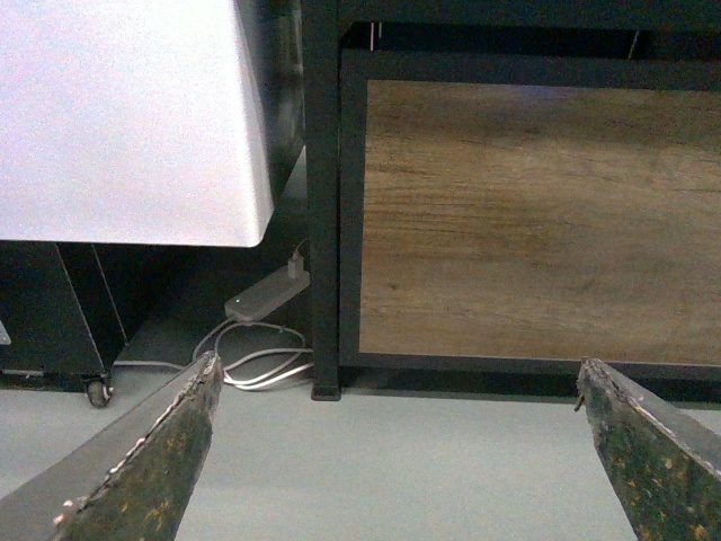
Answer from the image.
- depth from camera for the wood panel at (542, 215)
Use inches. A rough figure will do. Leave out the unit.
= 21
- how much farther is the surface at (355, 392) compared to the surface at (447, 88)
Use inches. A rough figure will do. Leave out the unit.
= 12
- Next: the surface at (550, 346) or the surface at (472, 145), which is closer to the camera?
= surface at (472, 145)
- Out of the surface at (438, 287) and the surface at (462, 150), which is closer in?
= surface at (462, 150)
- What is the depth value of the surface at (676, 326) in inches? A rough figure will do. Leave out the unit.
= 25
